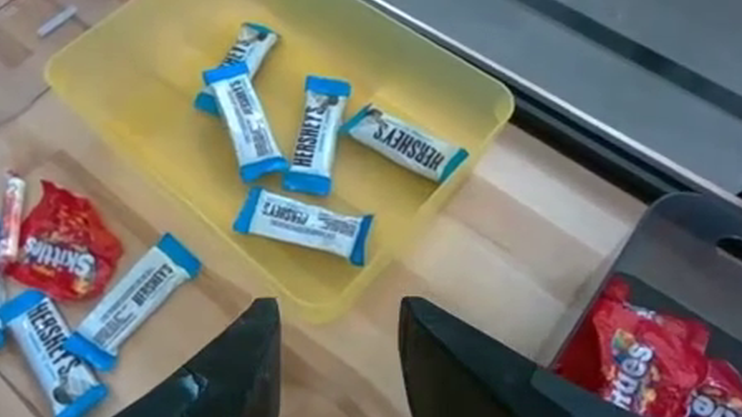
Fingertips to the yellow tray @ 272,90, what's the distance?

333 mm

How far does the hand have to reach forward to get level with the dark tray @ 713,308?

193 mm

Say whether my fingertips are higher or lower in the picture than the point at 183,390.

higher

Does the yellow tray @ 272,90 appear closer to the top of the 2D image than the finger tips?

yes

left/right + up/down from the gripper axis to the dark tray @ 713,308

right by 240 mm, down by 101 mm

